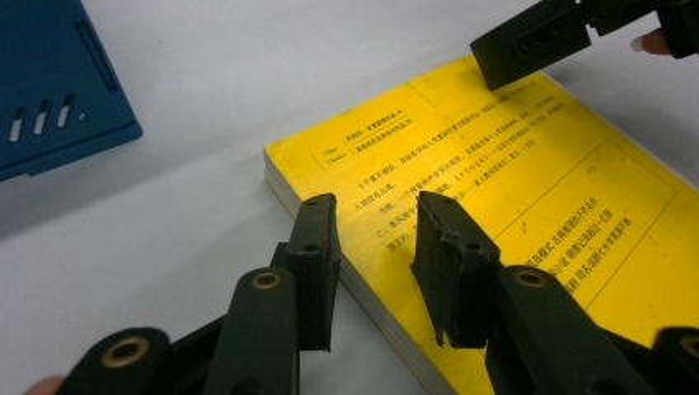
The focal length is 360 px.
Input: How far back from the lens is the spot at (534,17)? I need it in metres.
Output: 0.134
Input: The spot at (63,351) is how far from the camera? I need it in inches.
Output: 3.8
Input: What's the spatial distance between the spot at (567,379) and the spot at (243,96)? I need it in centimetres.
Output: 14.9
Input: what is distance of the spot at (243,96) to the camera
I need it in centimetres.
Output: 15.5
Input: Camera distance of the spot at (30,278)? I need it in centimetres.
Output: 10.4
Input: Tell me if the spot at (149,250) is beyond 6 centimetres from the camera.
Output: Yes.
